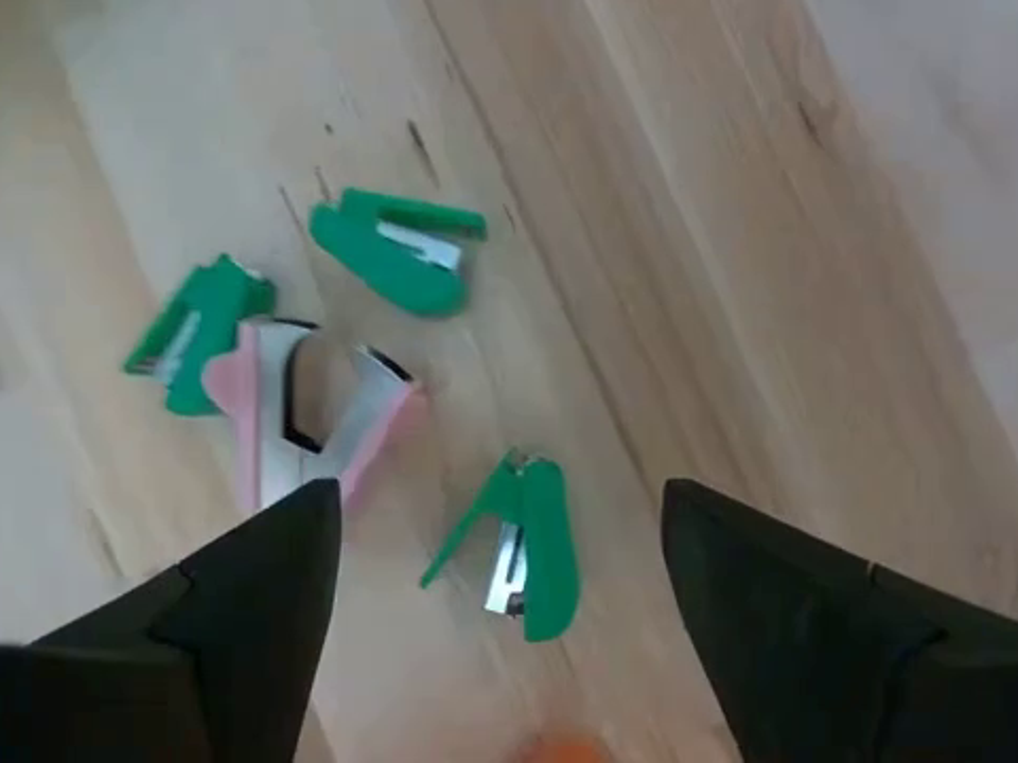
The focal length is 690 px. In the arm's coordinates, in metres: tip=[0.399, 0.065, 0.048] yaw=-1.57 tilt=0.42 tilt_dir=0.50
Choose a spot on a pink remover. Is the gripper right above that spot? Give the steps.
Pink remover: pixel (270, 427)
Going straight down, the gripper lands at: (532, 476)
Offset right in the image ≈ -0.060 m
Offset up in the image ≈ 0.011 m
Image right, in the arm's axes = (cos(yaw), sin(yaw)) = (cos(-1.57), sin(-1.57)) = (0.001, -1.000)
Image up, in the arm's axes = (-sin(yaw), cos(yaw)) = (1.000, 0.001)
Move = offset right × image right + offset up × image up = -0.060 × (0.001, -1.000) + 0.011 × (1.000, 0.001) = (0.011, 0.060) m
New position = tip + move = (0.399, 0.065) + (0.011, 0.060) = (0.410, 0.125) m
Distance to move = √(0.011² + 0.060²) = 0.061 m
Lined up (within 0.02 m)? 0.061 ≥ 0.02, so no
